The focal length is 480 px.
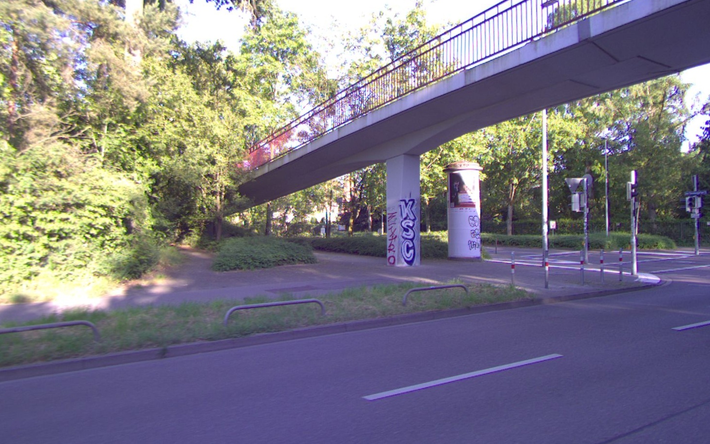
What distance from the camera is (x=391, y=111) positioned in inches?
591

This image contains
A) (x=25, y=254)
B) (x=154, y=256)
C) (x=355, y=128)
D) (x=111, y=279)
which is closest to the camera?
(x=25, y=254)

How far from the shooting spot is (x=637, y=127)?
123 ft

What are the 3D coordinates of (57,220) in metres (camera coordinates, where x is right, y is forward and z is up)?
(-6.68, 10.25, 0.02)

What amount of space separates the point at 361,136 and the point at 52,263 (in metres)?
10.9

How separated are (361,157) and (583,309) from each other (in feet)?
36.6

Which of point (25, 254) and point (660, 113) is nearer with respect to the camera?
point (25, 254)

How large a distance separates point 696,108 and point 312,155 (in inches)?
1524

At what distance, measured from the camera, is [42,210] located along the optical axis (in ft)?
34.1

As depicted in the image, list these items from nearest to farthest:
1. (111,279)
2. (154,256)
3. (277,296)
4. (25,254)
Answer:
(277,296), (25,254), (111,279), (154,256)

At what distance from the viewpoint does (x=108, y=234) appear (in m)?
12.3

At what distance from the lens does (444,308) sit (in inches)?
379

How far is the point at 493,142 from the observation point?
4359cm

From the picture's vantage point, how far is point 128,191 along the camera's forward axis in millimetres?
11939

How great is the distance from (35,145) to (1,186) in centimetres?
117

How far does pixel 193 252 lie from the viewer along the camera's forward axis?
21011 mm

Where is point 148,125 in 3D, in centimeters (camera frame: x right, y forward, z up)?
(-690, 1549, 310)

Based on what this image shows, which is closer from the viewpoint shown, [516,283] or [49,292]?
[49,292]

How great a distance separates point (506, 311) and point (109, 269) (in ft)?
30.6

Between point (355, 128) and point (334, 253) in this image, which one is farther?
point (334, 253)

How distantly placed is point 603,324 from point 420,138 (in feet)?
31.4

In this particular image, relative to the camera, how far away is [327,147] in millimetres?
19186

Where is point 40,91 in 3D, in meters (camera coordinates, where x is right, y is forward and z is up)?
(-8.12, 11.71, 3.23)
